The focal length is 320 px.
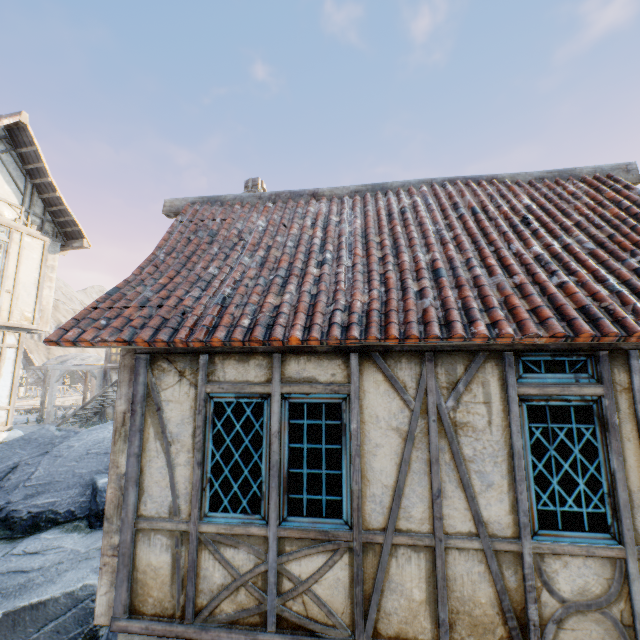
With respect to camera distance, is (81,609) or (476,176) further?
(476,176)

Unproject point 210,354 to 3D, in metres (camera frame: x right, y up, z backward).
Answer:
(-1.27, -0.40, -3.71)

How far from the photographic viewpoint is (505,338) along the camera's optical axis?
9.75ft

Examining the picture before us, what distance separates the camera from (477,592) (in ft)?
9.92

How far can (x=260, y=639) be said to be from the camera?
3139 mm

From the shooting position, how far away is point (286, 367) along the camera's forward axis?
3.58m

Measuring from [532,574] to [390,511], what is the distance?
136 centimetres

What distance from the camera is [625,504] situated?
9.70 ft

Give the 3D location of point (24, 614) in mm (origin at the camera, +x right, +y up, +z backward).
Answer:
(-3461, -3449, -3748)

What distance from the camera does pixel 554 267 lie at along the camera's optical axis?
3.63 metres

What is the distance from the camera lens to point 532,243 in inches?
160

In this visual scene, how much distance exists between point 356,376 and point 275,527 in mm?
1755

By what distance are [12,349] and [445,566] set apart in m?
12.3

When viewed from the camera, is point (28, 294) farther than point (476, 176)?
Yes

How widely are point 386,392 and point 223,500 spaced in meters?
2.10

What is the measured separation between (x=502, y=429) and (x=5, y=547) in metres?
6.99

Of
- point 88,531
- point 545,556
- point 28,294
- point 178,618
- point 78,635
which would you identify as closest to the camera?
point 545,556

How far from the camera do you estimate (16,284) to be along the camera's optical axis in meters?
9.51

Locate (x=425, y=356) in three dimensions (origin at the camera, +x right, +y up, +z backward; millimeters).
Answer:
(1113, -385, -3377)

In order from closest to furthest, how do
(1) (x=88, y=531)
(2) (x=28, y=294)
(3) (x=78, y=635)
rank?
1. (3) (x=78, y=635)
2. (1) (x=88, y=531)
3. (2) (x=28, y=294)

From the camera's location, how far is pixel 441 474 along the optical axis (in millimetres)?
3219

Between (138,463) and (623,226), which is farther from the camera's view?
(623,226)

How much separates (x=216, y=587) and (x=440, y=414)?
2.92 m
